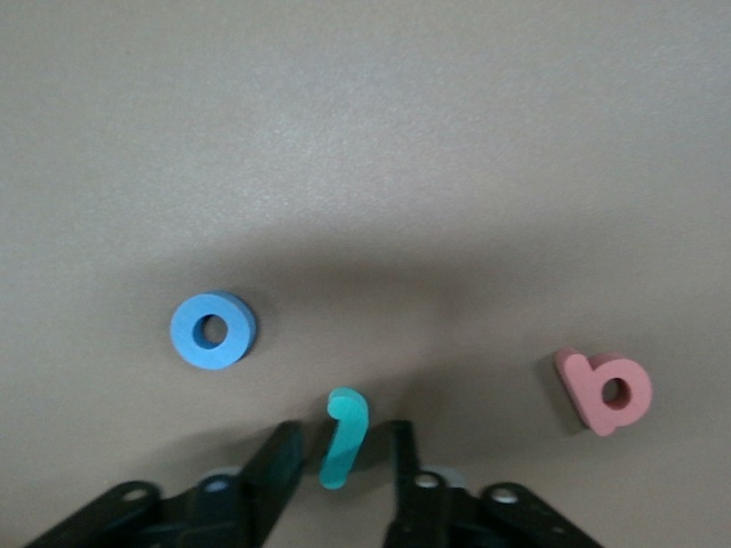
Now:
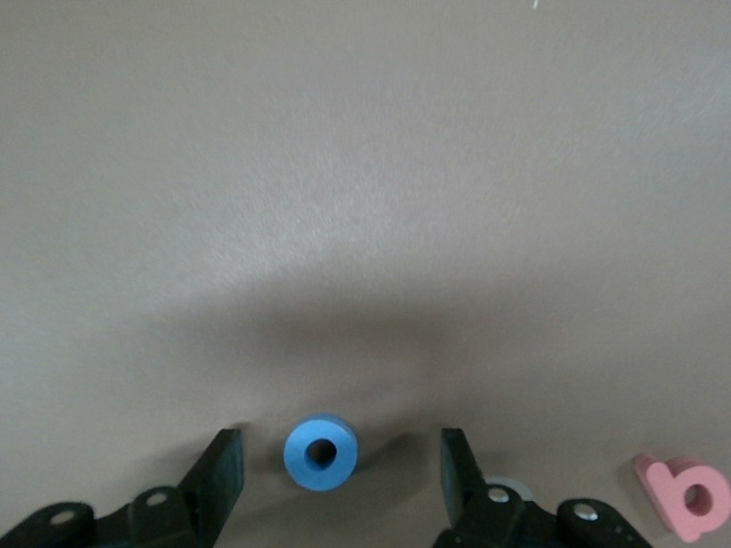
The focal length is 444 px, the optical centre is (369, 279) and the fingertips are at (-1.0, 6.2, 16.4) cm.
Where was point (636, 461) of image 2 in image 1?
[557, 354]
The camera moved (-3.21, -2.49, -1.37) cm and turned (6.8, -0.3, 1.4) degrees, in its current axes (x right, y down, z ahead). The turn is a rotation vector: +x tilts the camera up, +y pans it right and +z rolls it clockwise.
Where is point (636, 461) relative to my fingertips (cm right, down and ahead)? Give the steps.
In image 1: (557, 354)
Lens distortion: small
Corrected for the turn = (557, 354) rotated by (-6.8, 0.3, -1.4) degrees = (567, 405)
Disparity in x = 567 - 636 = -69 px
Pixels from centre = 567 - 369 = 198 px
Depth = (focal length * move right - pixels from centre * move ahead) / disparity = (444 * (-3.21) - 198 * (-1.37)) / (-69) = (-1425.24 - (-271.26)) / (-69) = -1153.98 / (-69) = 16.7 cm
Right of the camera ~ 10.2 cm
Down from the camera ~ 7.0 cm
From the fingertips = (right, down, depth) - fingertips = (10.2, 7.0, 16.7) - (-1.0, 6.2, 16.4) = (11.2, 0.8, 0.3) cm
Between the fingers? no
